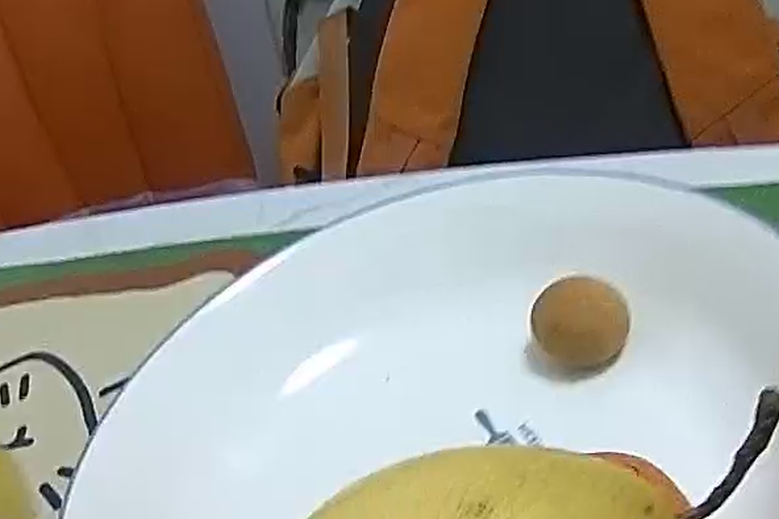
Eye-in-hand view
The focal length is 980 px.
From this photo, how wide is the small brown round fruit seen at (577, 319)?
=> roughly 2.7 cm
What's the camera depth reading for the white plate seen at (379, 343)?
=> Estimated at 30.1 cm.
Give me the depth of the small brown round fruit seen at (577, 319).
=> That's 26.9 cm.
